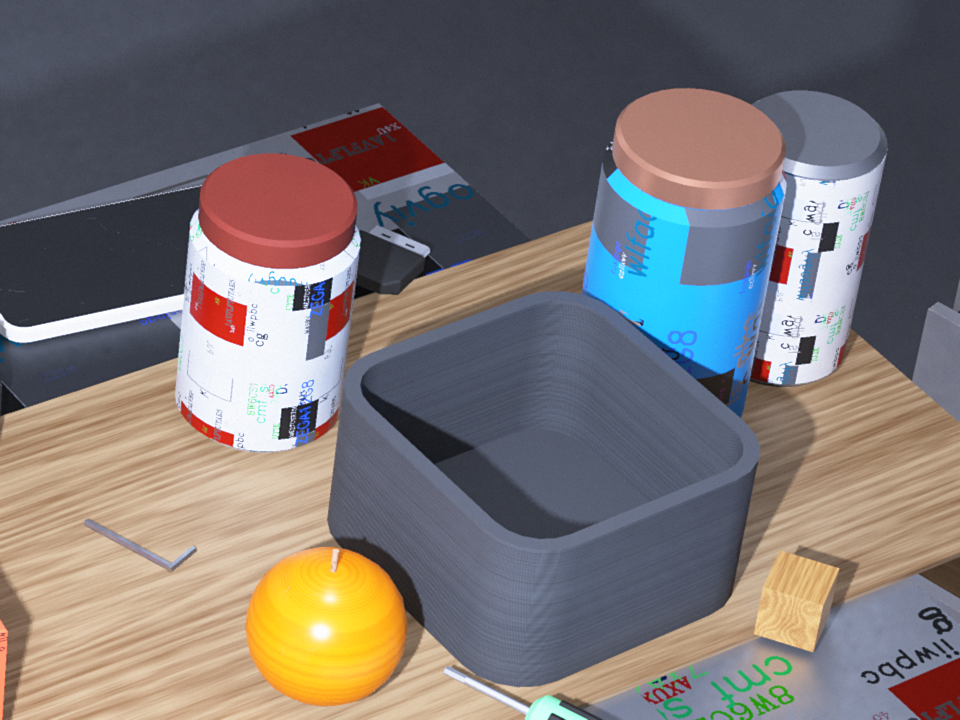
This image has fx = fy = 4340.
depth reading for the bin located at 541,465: 1.88 metres
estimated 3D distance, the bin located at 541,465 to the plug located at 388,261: 0.15 metres
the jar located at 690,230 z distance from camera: 1.83 metres
